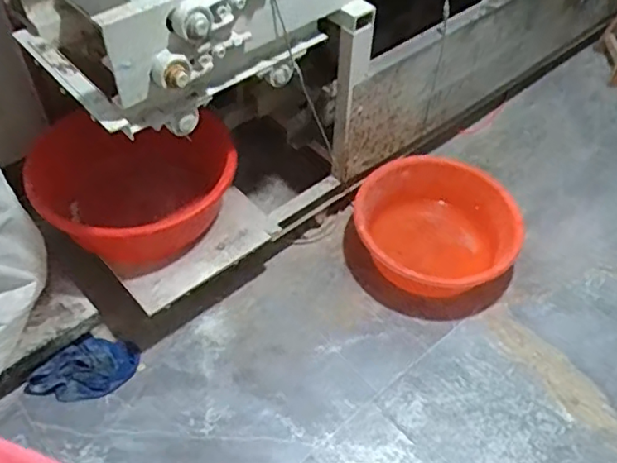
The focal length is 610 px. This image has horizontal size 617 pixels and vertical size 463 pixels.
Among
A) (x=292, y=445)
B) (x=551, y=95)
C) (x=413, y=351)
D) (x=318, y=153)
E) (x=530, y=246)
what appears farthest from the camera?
(x=551, y=95)

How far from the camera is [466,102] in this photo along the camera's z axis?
5.513 feet

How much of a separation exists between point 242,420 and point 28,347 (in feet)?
1.556

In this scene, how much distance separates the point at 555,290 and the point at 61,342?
115.8 cm

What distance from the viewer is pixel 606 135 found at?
1.848m

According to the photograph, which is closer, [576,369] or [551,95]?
[576,369]

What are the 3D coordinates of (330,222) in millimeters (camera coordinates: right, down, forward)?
(57, -23, 1627)

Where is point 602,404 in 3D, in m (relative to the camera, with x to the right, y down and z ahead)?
(0.642, 0.379, 1.331)

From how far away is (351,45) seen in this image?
4.119ft

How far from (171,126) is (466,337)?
828 millimetres

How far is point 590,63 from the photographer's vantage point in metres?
2.059

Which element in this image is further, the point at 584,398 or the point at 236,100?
the point at 236,100

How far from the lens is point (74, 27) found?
1.244 metres

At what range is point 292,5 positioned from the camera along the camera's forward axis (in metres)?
1.137

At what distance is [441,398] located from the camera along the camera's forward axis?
1.345 metres

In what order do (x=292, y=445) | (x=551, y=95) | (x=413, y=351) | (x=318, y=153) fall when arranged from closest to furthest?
(x=292, y=445)
(x=413, y=351)
(x=318, y=153)
(x=551, y=95)

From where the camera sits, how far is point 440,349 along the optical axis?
1.416 metres

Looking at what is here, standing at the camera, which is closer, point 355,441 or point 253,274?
point 355,441

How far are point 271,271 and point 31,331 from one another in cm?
56.0

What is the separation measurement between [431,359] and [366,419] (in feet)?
0.698

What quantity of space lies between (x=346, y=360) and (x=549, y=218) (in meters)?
0.678

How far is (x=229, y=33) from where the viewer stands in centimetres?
105.5

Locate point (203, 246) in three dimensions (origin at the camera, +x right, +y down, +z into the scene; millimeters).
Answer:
(-238, 35, 1381)
